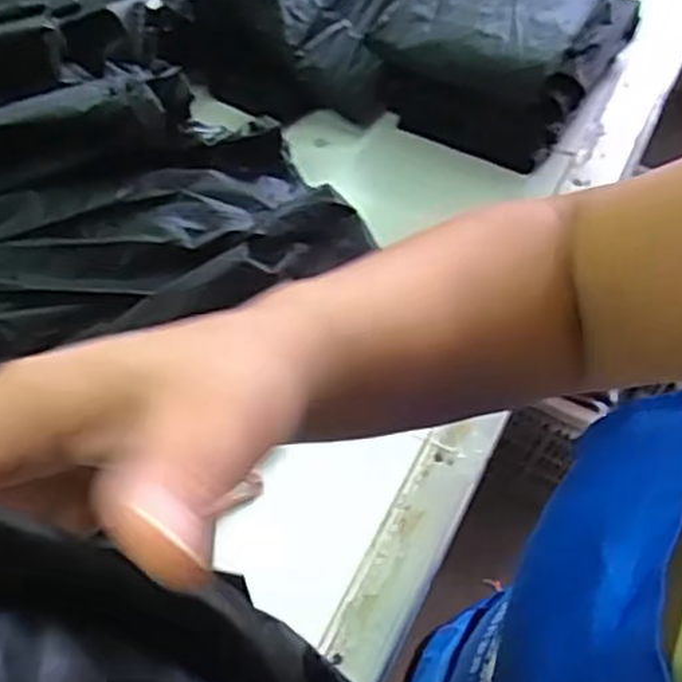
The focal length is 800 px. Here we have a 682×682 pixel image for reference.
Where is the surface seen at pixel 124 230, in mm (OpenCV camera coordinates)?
(-183, -92, 672)

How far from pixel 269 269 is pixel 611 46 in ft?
1.808

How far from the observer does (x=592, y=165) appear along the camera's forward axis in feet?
3.023

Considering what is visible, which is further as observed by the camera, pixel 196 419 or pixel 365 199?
pixel 365 199

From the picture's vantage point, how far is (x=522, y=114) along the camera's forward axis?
0.845m

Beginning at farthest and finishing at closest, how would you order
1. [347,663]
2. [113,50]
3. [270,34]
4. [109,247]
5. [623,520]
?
[270,34], [113,50], [109,247], [347,663], [623,520]

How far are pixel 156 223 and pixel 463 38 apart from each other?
1.267ft

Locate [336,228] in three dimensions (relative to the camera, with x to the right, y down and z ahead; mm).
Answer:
(-6, -98, 720)

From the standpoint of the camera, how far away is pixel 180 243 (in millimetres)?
682

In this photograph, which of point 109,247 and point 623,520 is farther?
point 109,247

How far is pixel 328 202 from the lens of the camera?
2.331 feet

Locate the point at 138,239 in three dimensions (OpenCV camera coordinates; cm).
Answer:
(-17.0, -8.4, 67.1)

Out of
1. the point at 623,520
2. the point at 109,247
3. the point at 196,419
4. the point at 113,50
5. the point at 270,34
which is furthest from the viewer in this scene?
the point at 270,34

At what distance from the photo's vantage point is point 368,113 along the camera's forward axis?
0.927 meters

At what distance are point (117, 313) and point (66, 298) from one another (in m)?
0.042

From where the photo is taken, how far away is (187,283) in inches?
25.60

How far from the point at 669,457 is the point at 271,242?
46.2 cm

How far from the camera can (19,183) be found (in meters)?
0.672

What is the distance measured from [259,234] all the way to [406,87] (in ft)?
1.139

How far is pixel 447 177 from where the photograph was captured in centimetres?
89.6

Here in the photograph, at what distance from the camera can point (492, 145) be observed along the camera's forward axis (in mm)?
883

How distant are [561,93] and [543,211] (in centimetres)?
53.6

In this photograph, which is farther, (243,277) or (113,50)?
(113,50)
